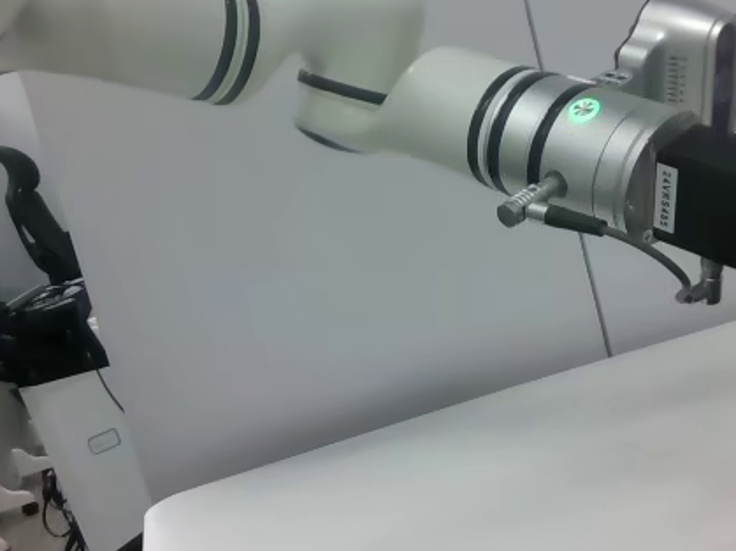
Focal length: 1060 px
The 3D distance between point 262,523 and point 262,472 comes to 11 cm.
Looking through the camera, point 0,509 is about 432 cm away.
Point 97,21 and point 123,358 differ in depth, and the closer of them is point 97,21.
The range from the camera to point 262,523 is 73 cm.
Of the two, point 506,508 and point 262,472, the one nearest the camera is point 506,508.
